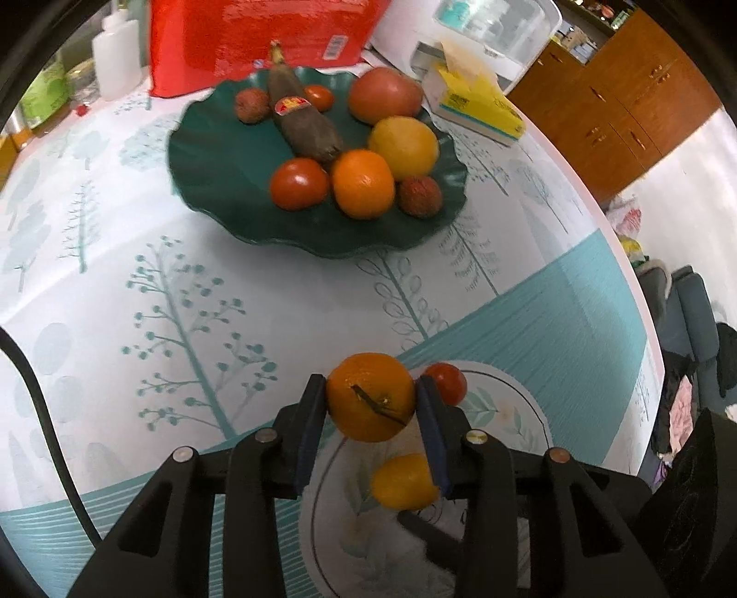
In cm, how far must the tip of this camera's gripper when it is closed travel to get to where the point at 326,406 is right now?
2.4

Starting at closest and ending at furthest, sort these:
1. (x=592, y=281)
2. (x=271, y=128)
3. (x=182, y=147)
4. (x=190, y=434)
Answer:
(x=190, y=434), (x=182, y=147), (x=271, y=128), (x=592, y=281)

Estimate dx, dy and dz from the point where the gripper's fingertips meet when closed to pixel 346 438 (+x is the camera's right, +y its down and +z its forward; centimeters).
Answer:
(-1.1, 3.3, 1.0)

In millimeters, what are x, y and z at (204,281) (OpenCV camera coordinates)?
(-93, -18, 143)

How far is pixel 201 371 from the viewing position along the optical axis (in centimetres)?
12.7

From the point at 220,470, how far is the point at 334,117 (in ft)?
0.910

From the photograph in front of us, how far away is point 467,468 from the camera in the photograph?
0.219 feet

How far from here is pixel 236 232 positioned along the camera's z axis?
0.430ft

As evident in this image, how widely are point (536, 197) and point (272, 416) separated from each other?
0.379 meters

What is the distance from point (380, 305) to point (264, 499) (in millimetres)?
134

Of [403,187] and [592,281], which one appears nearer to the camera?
[403,187]

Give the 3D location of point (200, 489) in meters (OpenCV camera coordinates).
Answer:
(-0.047, 0.050, 0.058)

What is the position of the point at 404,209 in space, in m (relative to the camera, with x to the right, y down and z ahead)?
(0.027, -0.072, 0.189)

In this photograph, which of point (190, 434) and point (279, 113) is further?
point (279, 113)

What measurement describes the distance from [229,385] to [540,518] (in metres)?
0.143

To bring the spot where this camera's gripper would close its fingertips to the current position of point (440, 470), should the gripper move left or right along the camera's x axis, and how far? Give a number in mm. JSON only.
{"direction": "right", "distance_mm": 22}

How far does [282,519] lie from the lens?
0.373ft

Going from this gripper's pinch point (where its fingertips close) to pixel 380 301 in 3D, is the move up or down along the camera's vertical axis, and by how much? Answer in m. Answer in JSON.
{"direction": "up", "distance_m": 0.041}

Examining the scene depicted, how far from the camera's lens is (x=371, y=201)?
0.158 meters

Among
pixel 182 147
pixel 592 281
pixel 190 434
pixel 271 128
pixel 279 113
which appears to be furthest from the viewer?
pixel 592 281

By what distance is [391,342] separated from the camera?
6.59 inches

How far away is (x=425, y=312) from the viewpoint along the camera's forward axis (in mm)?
182

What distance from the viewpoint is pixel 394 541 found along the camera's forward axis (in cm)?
12.5

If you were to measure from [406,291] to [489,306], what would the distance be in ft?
0.236

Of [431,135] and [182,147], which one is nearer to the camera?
[182,147]

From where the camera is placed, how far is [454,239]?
21.5cm

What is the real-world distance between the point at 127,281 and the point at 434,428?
180mm
